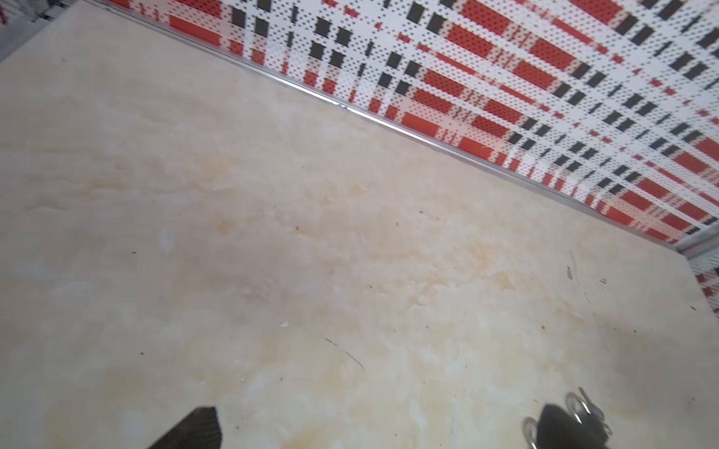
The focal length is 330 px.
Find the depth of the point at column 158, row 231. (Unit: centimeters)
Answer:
Somewhere near 31.5 centimeters.
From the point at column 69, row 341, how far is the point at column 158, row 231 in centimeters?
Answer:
Best guess: 10.3 centimeters.
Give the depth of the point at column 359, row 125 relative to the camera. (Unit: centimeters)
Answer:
It's 49.7 centimeters away.
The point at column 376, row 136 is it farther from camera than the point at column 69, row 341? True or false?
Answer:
true
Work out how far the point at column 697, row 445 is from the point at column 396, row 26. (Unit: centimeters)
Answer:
approx 67.0 centimeters
